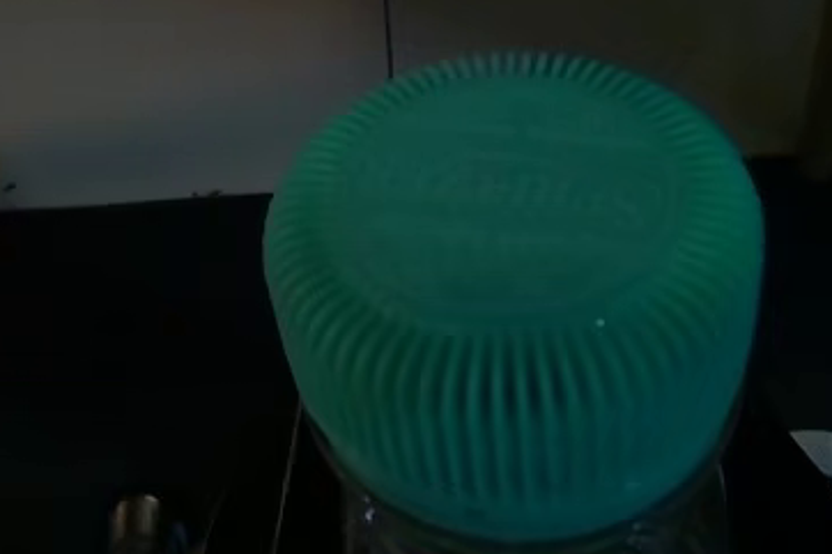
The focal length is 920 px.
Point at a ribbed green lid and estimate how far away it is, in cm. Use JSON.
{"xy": [515, 249], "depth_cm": 6.5}
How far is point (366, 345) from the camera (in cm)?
6.3
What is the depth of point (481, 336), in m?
0.062
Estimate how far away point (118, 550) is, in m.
0.605
